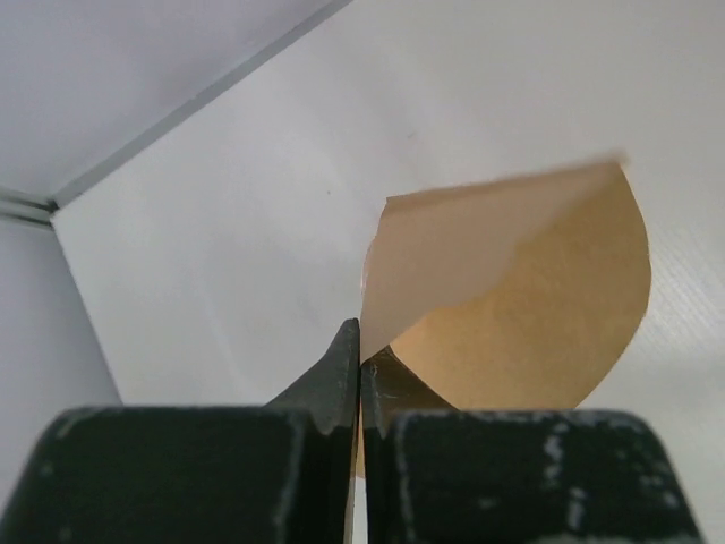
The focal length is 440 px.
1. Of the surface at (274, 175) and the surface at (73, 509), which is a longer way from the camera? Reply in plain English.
Between the surface at (274, 175) and the surface at (73, 509), the object deeper in the scene is the surface at (274, 175).
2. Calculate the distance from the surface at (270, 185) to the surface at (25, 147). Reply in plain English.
From the surface at (270, 185) to the surface at (25, 147) it is 285 millimeters.
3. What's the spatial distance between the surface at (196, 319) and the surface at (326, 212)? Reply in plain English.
Taking depth into account, the surface at (196, 319) and the surface at (326, 212) are 197 millimeters apart.
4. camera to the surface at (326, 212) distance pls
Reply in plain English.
The camera is separated from the surface at (326, 212) by 484 millimeters.
